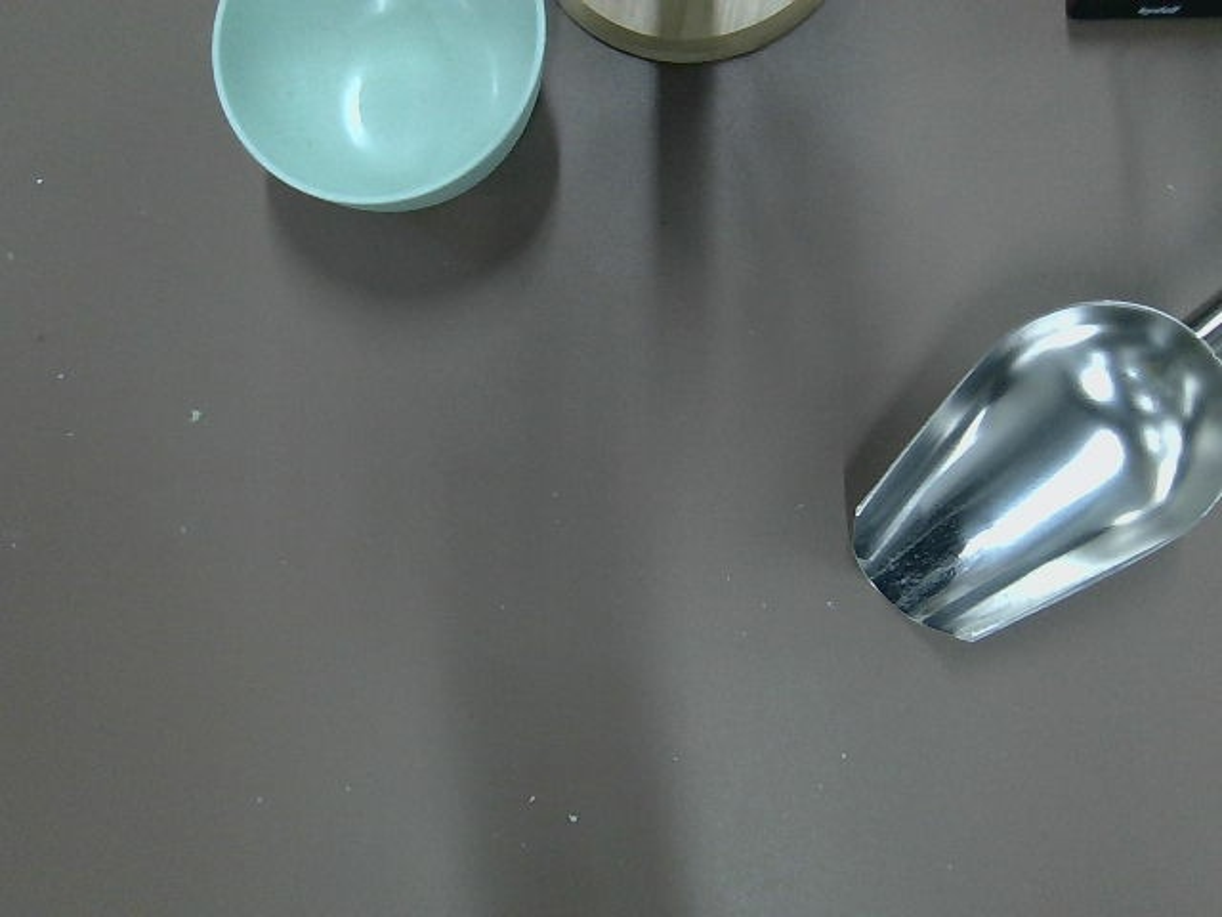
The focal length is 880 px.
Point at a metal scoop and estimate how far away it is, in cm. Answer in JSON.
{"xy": [1041, 469], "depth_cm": 34.7}
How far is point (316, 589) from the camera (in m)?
0.393
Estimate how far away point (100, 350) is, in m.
0.409
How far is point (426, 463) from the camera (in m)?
0.392
